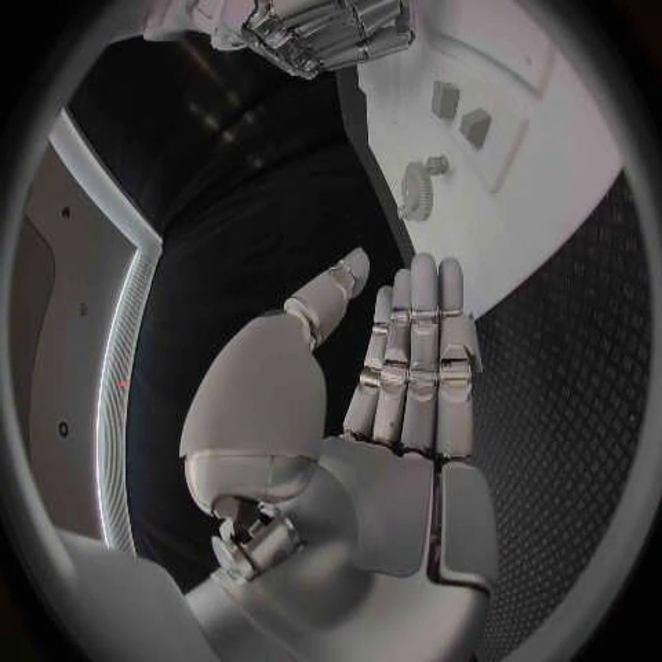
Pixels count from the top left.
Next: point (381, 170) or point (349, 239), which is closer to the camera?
Point (381, 170).
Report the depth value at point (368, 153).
37.4 centimetres.
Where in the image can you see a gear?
(418, 181)
